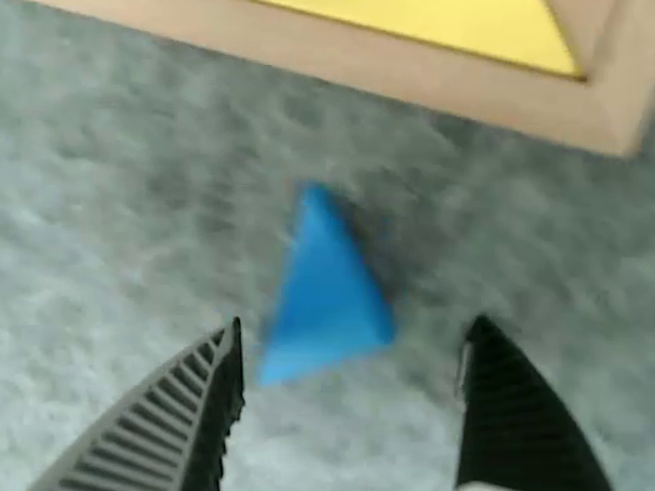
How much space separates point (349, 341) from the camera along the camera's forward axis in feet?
0.391

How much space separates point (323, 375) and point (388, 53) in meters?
0.071

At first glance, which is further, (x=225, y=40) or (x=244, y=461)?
(x=244, y=461)

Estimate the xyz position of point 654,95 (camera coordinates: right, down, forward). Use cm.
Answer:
(5.6, -2.6, 10.1)

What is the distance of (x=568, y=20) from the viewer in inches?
3.72

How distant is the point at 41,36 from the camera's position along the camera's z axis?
12.6cm

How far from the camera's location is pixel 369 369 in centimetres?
12.6

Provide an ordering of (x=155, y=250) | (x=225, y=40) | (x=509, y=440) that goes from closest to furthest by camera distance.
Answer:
(x=509, y=440) < (x=225, y=40) < (x=155, y=250)

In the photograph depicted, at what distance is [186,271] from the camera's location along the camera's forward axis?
13.1 cm

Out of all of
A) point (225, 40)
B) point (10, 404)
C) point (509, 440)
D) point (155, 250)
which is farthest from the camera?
point (10, 404)

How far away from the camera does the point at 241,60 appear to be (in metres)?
0.116

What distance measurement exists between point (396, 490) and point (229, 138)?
0.090 meters

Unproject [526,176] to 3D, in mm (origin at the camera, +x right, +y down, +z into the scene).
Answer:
(37, -13, 109)

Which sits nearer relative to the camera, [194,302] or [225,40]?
[225,40]

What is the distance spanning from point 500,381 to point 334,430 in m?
0.048

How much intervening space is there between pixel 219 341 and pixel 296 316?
0.058 ft

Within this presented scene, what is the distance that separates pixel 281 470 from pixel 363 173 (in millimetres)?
77

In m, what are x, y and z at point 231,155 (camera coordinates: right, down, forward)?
(-0.021, -0.019, 0.121)

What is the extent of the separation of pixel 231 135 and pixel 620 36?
73mm

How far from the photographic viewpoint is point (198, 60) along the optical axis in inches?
4.65

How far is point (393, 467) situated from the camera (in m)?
0.132

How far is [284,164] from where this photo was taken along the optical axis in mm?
119

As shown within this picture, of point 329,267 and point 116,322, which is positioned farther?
point 116,322
